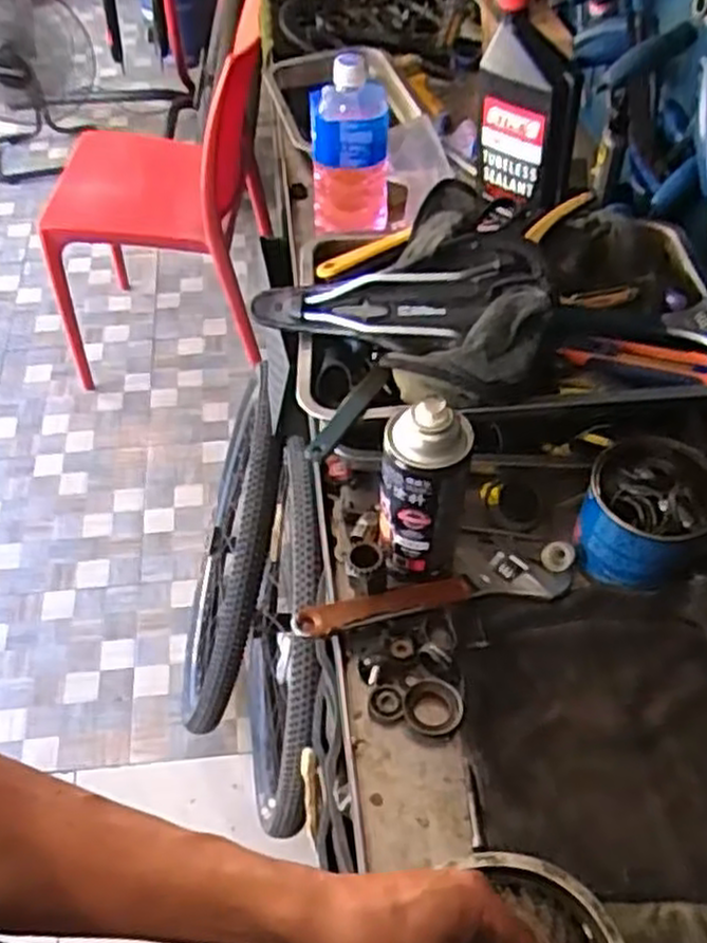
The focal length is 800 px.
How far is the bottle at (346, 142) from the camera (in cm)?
86.4
